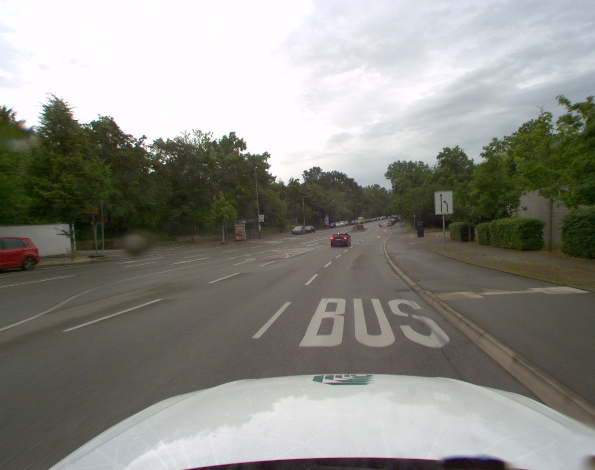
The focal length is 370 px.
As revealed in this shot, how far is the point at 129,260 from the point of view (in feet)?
78.7

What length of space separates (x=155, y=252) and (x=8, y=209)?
9664mm

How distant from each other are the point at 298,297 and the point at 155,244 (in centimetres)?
3522

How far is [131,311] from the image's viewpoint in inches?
322

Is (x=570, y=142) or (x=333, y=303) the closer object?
(x=333, y=303)

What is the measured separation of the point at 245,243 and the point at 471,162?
4487 cm

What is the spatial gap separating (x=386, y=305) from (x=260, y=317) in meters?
2.83

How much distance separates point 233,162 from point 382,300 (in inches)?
1950

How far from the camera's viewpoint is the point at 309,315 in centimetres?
716

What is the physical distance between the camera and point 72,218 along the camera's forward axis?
2208 cm

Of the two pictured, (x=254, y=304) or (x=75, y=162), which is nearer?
(x=254, y=304)

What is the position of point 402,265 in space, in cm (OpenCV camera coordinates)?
(502, 142, 1693)

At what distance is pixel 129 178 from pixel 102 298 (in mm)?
34273

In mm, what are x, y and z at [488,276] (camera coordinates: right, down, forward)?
(6079, 1293, 10991)

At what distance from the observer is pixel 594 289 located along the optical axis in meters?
7.09

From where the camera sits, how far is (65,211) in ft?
71.8

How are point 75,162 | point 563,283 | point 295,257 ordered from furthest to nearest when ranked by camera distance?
point 295,257 → point 75,162 → point 563,283

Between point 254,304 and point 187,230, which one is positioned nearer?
point 254,304

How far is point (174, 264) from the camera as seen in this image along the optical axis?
2072 centimetres

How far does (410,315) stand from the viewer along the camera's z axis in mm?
6864

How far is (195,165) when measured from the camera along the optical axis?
4933 cm

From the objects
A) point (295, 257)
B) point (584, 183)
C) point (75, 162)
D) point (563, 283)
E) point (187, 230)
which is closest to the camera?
point (563, 283)

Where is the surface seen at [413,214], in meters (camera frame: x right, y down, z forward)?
(21.69, -3.73, 65.99)
